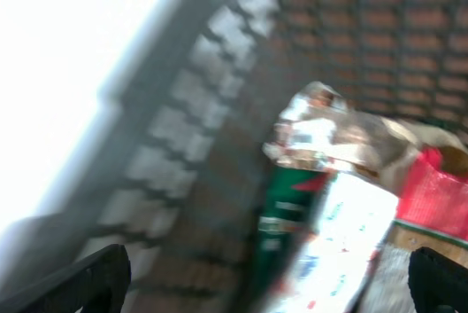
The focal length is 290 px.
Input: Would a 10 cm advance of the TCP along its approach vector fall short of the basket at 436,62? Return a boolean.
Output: true
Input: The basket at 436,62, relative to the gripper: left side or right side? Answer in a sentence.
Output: To line up with the basket at 436,62, the gripper must shift right.
